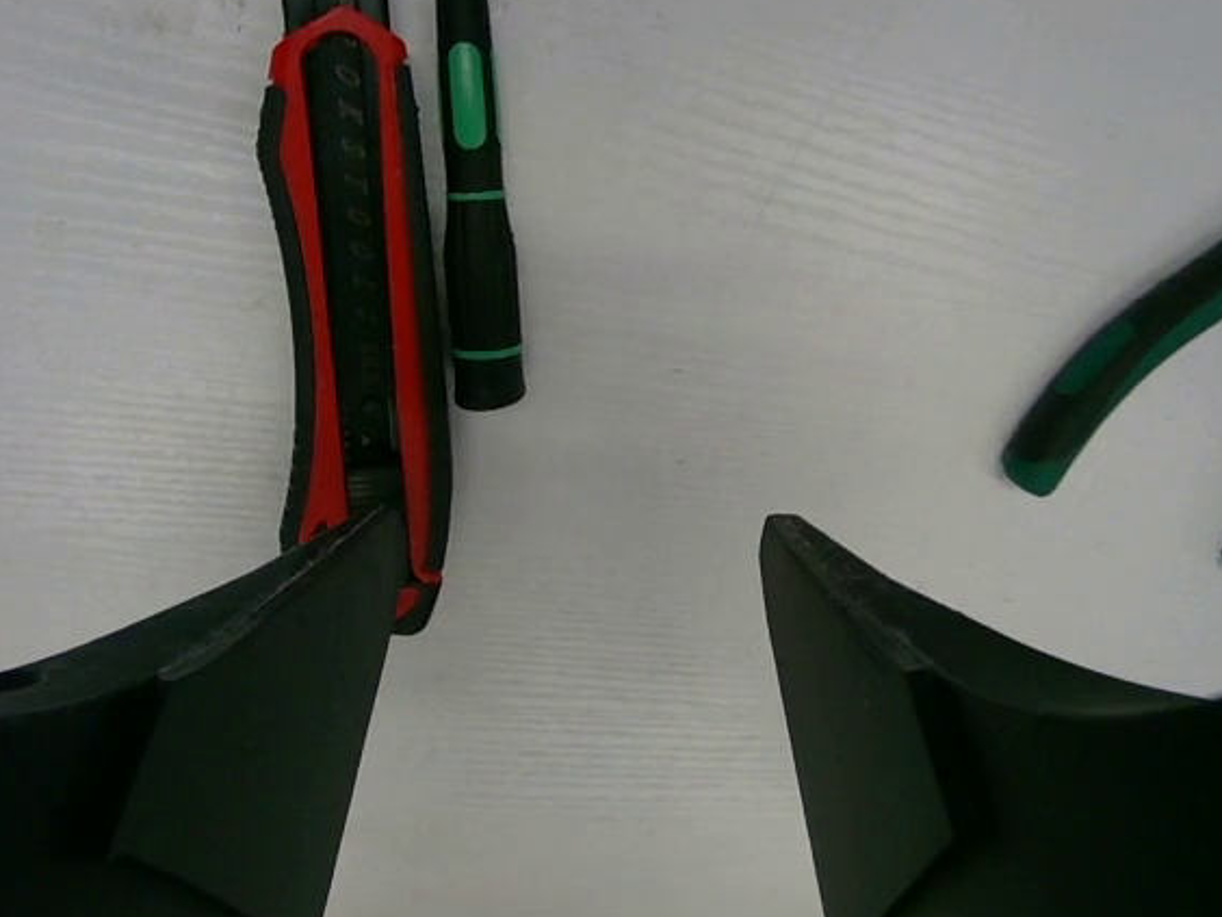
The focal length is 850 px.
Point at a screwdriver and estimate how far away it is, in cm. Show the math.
Pixel: (479, 248)
Edges: (445, 158), (501, 153)
Size in pixels = √((501 − 445)² + (158 − 153)²) = 56 px
True size ≈ 1.2 cm
Distance = focal length × true size ÷ size in pixels = 850 × 1.2 ÷ 56 = 18.2 cm
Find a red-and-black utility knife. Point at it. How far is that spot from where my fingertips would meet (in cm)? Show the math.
Where the fingertips would meet: pixel (581, 530), depth ≈ 14.9 cm
Red-and-black utility knife: pixel (341, 115), depth ≈ 17.1 cm
Forward = object depth − fingertip depth = 17.1 − 14.9 = 2.2 cm
Right of the fingertips ≈ -5.0 cm
Down from the fingertips ≈ -8.1 cm
Straight-line distance = √(forward² + right² + down²) = √(2.2² + (-5.0)² + (-8.1)²) = 9.8 cm
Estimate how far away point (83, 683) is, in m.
0.07
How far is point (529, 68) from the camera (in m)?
0.19
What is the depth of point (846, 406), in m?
0.23
